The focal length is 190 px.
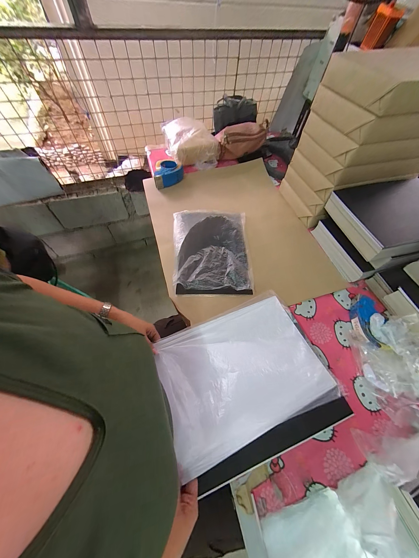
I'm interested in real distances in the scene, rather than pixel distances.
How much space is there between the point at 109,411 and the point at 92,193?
128.3cm

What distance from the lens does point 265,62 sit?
0.93 m

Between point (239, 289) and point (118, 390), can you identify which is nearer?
point (118, 390)

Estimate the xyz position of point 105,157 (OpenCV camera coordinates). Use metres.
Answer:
(-1.208, -1.412, 2.188)

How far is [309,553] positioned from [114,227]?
5.120ft

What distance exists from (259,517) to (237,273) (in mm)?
560

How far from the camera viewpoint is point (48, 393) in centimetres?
16.5

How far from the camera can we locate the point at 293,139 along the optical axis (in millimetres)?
998

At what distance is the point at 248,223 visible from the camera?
791mm

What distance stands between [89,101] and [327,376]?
1.41m

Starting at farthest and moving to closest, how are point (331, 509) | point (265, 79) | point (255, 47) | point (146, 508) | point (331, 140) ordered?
point (265, 79)
point (255, 47)
point (331, 140)
point (331, 509)
point (146, 508)

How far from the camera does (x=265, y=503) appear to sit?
1.271 feet

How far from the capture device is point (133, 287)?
1352 mm

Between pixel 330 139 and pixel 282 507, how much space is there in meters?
1.00

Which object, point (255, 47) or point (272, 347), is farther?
point (255, 47)

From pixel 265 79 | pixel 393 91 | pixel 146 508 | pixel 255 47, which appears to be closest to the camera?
pixel 146 508

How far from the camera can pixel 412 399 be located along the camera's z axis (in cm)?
45.6

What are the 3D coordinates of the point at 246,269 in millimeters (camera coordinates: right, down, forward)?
(130, -33, 652)

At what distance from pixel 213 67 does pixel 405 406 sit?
1.45 m

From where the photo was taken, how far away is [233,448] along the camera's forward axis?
1.173 feet

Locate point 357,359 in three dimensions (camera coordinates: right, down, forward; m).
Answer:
(0.402, 0.220, 0.513)

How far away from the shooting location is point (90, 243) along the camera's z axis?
4.448 feet

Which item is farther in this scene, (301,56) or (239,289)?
(301,56)
